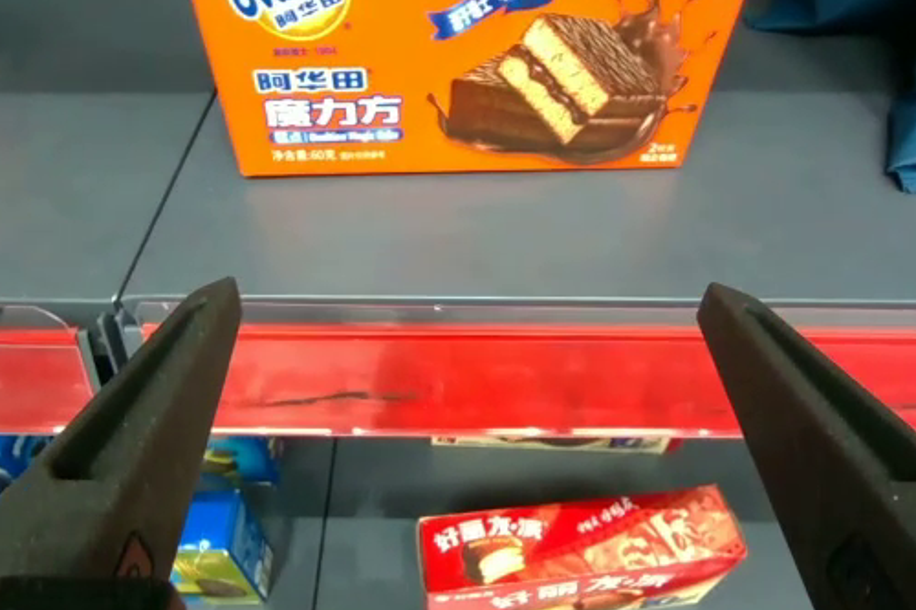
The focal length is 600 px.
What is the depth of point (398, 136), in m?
0.223
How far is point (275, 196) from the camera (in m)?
0.228
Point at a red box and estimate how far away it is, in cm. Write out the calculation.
Location: (530, 565)
Edges: (424, 578), (743, 541)
Size in the image = √((743 − 424)² + (578 − 541)²) = 321 px
Physical size ≈ 23.8 cm
Depth = focal length × physical size / size in the image = 600 × 23.8 / 321 = 44.5 cm
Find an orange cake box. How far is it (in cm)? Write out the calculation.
Location: (431, 79)
Edges: (217, 82), (711, 82)
Size in the image = 711 − 217 = 494 px
Physical size ≈ 17.3 cm
Depth = focal length × physical size / size in the image = 600 × 17.3 / 494 = 21.0 cm
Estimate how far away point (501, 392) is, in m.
0.202
